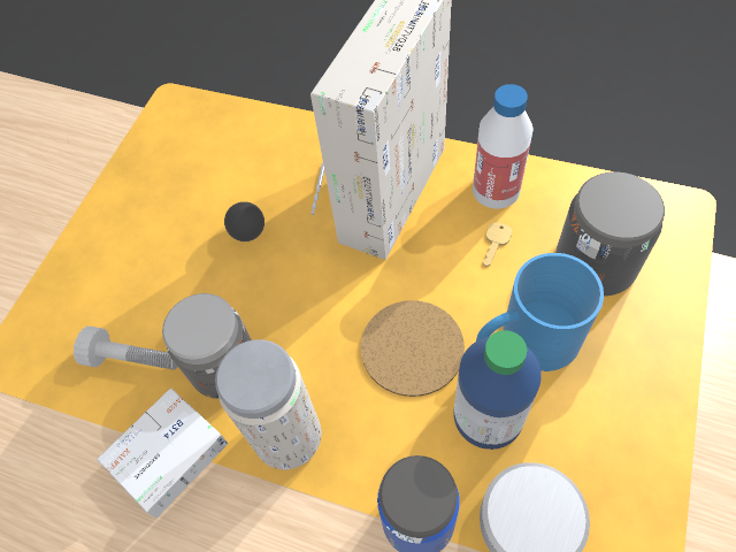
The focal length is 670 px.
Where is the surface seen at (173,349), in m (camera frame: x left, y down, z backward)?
(0.165, 0.062, -0.566)

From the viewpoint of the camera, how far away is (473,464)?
1.950ft

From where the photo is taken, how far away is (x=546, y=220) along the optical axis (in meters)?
0.721

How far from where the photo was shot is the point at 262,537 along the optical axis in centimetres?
57.5

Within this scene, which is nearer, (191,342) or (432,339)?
(191,342)

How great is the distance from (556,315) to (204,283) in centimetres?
36.3

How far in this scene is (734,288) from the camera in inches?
26.22

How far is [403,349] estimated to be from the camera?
651 mm

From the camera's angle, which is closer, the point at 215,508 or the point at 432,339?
the point at 215,508

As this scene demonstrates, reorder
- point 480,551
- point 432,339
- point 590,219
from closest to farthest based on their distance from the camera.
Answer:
point 480,551, point 590,219, point 432,339

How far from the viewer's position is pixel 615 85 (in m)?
1.877

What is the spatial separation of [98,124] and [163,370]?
361 millimetres

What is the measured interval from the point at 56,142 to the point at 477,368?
2.010ft

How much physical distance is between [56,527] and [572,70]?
1.774 meters

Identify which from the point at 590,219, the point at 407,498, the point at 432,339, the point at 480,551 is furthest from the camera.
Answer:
the point at 432,339

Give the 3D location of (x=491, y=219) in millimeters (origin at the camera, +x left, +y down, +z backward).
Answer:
(-134, -62, -727)

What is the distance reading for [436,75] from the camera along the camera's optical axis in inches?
25.42

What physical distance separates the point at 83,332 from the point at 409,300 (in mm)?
320

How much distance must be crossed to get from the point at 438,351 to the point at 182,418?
246 millimetres

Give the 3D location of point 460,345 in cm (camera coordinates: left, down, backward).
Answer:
(-9.0, 6.7, -64.9)

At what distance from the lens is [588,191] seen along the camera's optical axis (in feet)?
2.008

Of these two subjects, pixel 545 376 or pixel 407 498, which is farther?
pixel 545 376

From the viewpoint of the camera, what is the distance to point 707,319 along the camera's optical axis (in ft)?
2.136
